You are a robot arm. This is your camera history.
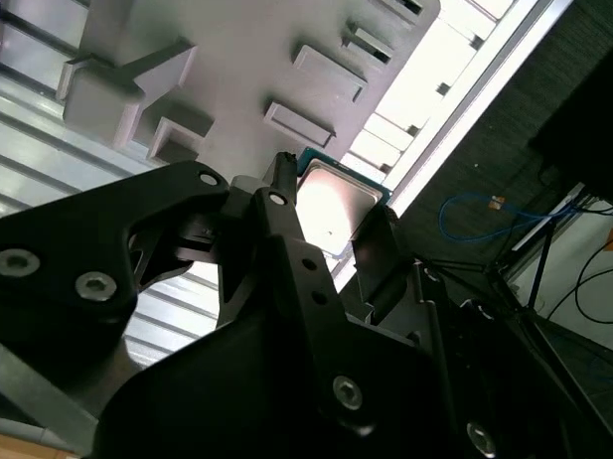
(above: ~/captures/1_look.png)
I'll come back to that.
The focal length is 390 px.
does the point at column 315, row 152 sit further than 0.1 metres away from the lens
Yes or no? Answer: Yes
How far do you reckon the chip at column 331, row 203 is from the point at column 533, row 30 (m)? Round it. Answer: 0.26 metres
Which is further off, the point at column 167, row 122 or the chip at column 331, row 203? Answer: The point at column 167, row 122
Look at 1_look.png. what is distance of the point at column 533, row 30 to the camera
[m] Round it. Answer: 0.29 metres
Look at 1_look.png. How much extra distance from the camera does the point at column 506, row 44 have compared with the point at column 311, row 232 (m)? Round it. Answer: 0.15 metres
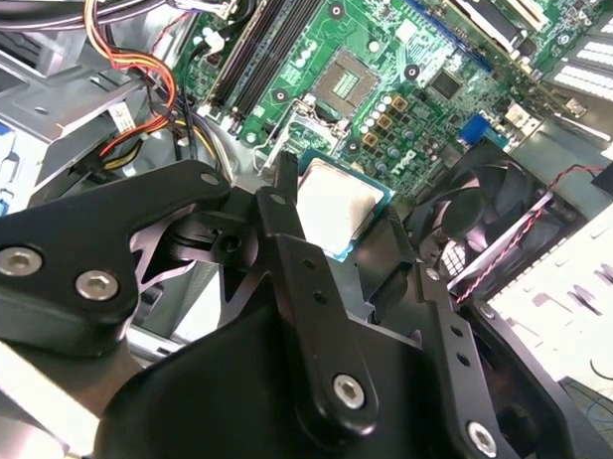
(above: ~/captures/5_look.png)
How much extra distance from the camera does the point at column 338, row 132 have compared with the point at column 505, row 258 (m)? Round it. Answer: 0.10 metres
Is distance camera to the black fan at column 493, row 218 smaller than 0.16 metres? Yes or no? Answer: No
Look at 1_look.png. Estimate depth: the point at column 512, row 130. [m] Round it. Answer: 1.20 metres
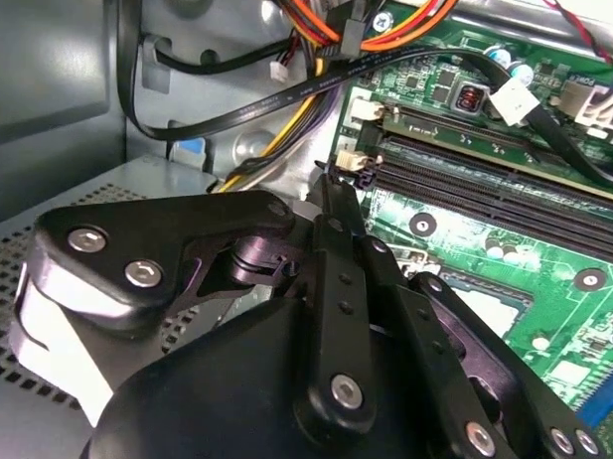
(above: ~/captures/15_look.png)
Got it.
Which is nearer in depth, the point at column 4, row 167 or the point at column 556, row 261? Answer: The point at column 4, row 167
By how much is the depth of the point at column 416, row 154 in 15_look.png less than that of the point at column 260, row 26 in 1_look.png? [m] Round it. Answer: 0.12 metres
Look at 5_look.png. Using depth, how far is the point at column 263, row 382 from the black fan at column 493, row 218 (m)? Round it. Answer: 0.22 metres
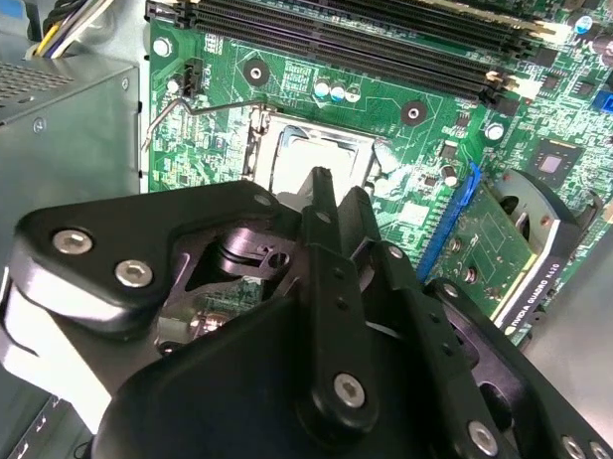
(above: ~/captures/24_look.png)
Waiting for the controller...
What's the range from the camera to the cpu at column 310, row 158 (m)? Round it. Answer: 0.19 metres
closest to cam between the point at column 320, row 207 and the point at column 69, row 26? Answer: The point at column 320, row 207
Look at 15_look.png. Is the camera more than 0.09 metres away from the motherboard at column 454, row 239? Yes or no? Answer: Yes
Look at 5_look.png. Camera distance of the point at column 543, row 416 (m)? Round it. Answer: 0.09 metres
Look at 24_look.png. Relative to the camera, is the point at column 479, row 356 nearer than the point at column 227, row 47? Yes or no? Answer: Yes
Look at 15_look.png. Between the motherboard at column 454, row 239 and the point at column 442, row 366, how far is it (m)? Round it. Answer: 0.11 metres
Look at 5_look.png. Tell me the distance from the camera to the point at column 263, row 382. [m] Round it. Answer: 0.07 metres
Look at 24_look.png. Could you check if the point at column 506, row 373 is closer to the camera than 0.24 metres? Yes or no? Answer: Yes
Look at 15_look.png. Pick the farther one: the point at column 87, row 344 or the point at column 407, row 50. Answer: The point at column 407, row 50
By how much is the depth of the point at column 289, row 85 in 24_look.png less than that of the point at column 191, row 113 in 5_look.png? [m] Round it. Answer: 0.14 metres
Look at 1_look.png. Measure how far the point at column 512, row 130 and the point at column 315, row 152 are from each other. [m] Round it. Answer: 1.27 metres
